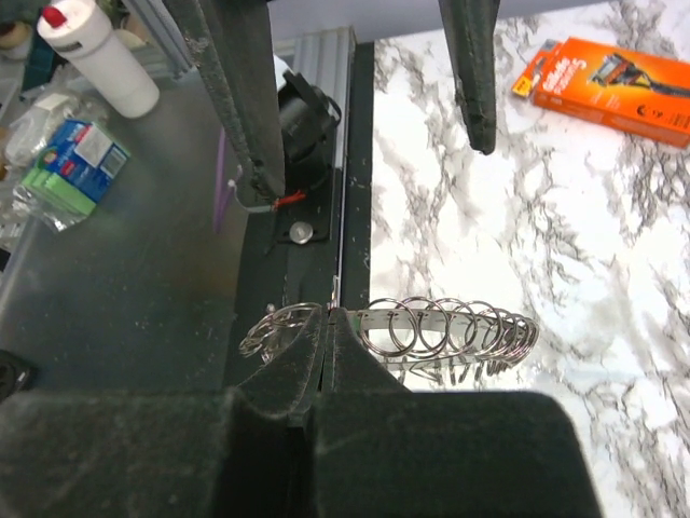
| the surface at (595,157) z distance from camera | 48.7 cm |
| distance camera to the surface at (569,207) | 46.8 cm |
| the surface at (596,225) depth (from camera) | 45.3 cm |
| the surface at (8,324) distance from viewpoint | 57.2 cm |
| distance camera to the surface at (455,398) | 3.4 cm |
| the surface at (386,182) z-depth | 53.7 cm |
